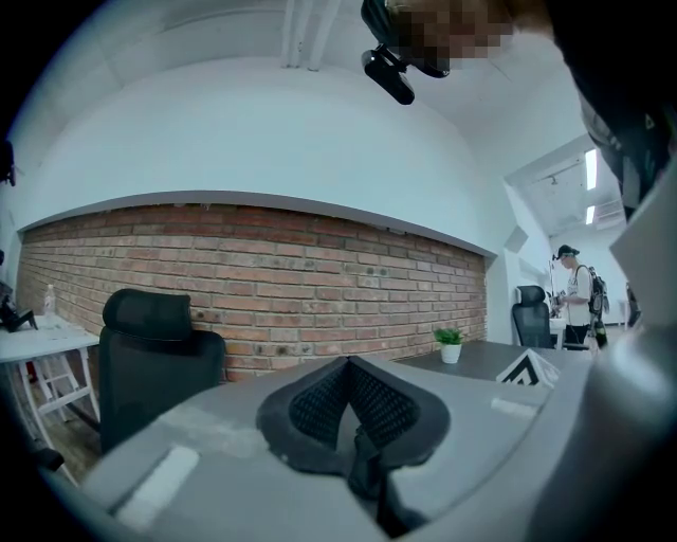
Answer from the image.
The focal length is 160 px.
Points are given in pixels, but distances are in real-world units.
pixel (x=428, y=306) ↔ pixel (x=295, y=166) distance = 93.4 cm
estimated 3D distance, pixel (x=266, y=195) to pixel (x=440, y=197) = 89.9 cm
pixel (x=278, y=285)–pixel (x=307, y=266) distance = 13.8 cm
pixel (x=246, y=162)-to-pixel (x=440, y=197) depth gap = 29.3 cm
pixel (x=266, y=195) camera depth = 51.0 cm
pixel (x=295, y=166) depth value = 54.5 cm
estimated depth of pixel (x=278, y=285) = 60.2 cm
